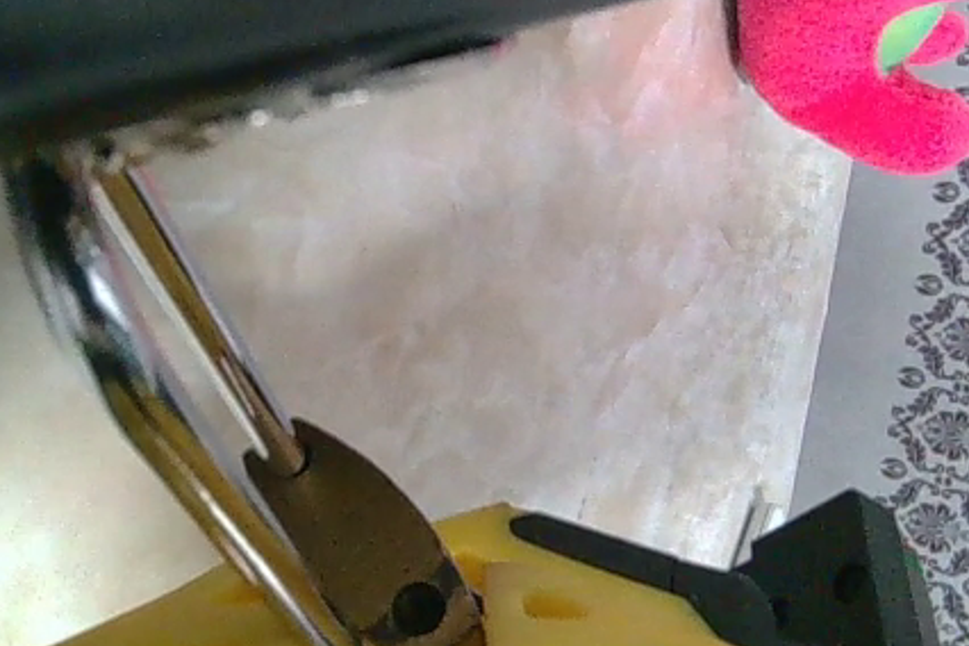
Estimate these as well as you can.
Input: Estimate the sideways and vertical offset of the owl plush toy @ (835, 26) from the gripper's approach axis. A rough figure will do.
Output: 133 millimeters right / 20 millimeters up.
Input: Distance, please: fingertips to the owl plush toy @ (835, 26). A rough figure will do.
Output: 250 millimeters.
